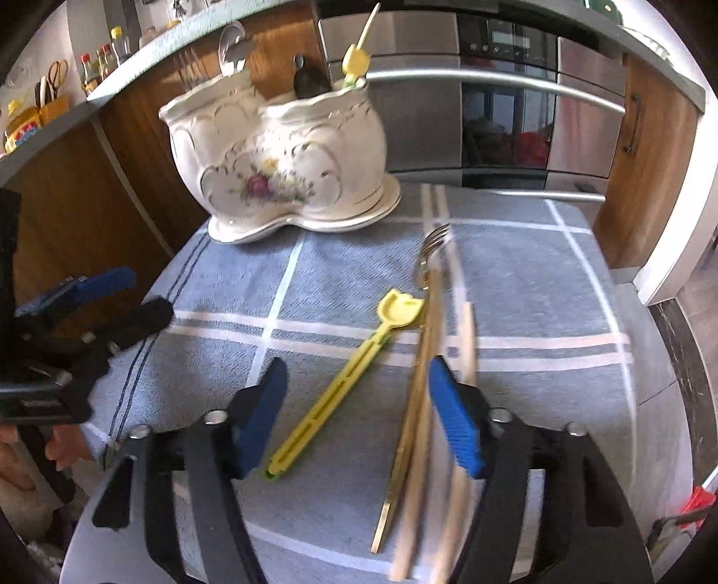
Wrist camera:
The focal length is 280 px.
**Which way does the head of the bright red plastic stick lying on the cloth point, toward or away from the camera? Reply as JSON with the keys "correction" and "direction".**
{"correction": "The plastic stick lying on the cloth is yellow, not red.", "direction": "away from the camera"}

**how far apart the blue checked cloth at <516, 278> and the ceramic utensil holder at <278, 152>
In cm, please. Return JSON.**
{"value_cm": 18.7}

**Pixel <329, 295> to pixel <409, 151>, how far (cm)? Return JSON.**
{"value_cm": 35.0}

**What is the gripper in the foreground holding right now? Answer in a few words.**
Nothing; its jaws are open.

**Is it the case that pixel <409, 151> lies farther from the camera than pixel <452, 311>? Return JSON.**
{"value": true}

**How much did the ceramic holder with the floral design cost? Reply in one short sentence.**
I can't tell its price from the photo.

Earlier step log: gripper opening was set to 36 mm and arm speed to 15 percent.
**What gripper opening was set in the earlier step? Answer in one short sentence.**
The gripper opening was set to 36 mm.

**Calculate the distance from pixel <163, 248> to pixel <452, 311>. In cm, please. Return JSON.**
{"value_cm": 66.6}

